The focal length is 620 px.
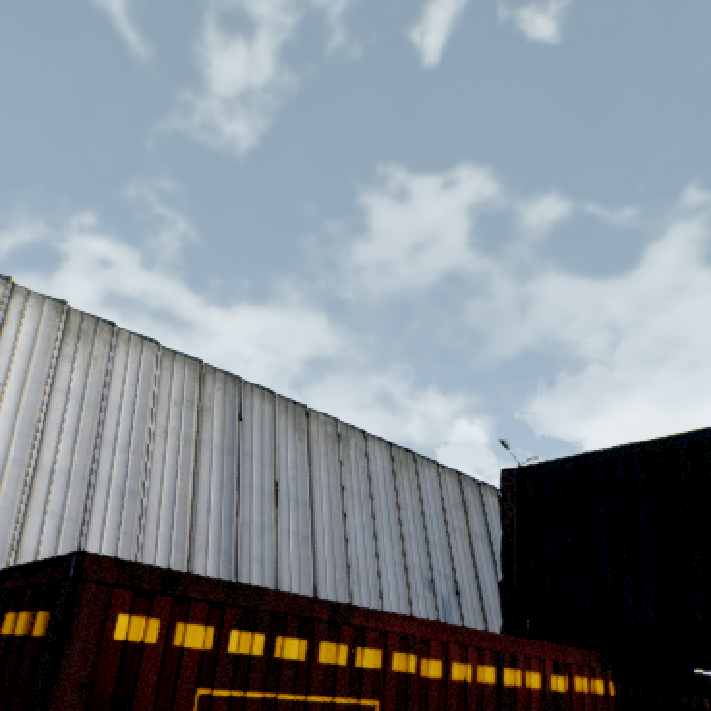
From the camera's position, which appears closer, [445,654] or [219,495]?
[445,654]

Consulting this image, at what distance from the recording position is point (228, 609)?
447 centimetres

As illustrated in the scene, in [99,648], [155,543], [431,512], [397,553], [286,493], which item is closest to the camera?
[99,648]

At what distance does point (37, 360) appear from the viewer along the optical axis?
1586cm

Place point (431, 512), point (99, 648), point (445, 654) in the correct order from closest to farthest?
point (99, 648) → point (445, 654) → point (431, 512)

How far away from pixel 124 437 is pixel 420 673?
42.1 ft

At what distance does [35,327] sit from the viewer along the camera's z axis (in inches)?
644

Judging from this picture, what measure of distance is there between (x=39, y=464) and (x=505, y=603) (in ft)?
36.7

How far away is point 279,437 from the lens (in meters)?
20.5

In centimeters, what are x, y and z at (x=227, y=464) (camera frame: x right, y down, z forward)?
(-390, 341, 1835)

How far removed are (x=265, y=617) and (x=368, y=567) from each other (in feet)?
53.9

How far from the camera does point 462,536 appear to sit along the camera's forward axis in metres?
25.0

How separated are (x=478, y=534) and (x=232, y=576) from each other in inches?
512

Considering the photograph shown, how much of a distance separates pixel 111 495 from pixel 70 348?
4.29 m

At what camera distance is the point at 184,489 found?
661 inches

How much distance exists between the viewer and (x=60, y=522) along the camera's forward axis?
1393 centimetres

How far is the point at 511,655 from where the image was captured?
661 centimetres

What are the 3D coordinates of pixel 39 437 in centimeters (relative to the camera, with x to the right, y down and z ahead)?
(-766, 206, 1461)

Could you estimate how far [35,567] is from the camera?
443 cm

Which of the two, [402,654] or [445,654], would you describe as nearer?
[402,654]

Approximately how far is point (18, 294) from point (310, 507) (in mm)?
10459

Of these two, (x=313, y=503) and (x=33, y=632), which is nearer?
(x=33, y=632)

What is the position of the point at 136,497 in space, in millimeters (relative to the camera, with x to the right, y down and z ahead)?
(-5744, 3786, 15631)
